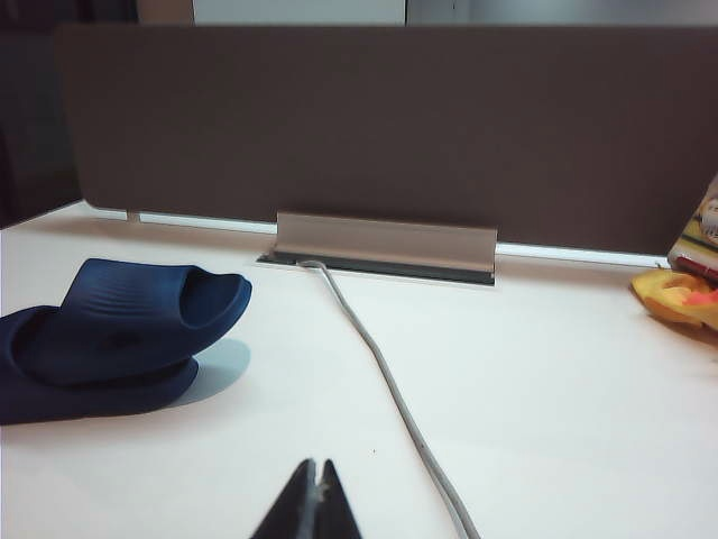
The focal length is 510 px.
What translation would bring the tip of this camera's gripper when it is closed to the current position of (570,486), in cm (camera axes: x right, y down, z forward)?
(16.5, 12.9, 29.4)

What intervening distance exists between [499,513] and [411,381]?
0.168m

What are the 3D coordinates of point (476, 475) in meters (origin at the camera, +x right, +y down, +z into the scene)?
(0.086, 0.161, 0.398)

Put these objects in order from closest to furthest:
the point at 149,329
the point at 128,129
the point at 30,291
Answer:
1. the point at 149,329
2. the point at 30,291
3. the point at 128,129

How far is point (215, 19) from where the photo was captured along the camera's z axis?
7.192 ft

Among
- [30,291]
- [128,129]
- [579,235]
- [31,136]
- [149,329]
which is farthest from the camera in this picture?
[31,136]

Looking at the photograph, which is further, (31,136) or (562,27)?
(31,136)

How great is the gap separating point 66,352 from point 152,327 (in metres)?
0.072

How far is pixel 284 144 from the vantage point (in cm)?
85.7

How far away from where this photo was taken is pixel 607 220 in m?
0.789

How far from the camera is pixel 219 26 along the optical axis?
31.64 inches

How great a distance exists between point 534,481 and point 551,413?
9.2 centimetres

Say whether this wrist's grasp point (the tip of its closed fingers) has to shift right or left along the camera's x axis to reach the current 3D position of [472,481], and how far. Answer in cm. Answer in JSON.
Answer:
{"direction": "right", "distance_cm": 9.1}

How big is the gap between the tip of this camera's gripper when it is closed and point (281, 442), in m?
0.357

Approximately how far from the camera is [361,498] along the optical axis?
1.235 ft

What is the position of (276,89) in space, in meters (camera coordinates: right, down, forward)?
(-0.143, -0.287, 0.823)

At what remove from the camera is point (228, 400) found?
19.01 inches

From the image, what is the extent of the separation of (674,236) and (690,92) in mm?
209

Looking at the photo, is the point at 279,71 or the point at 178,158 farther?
the point at 178,158

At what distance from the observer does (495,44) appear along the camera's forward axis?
0.724 m

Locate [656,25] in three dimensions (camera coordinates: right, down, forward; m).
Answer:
(0.384, -0.320, 0.673)

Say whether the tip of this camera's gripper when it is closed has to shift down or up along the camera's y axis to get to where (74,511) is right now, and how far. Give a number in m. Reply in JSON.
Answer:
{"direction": "down", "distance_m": 0.135}

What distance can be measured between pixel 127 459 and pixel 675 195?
2.542ft

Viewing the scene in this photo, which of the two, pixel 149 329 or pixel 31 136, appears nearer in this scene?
pixel 149 329

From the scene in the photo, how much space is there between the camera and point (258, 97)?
835mm

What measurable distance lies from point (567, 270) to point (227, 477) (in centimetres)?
60.5

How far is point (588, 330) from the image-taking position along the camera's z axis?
2.023 feet
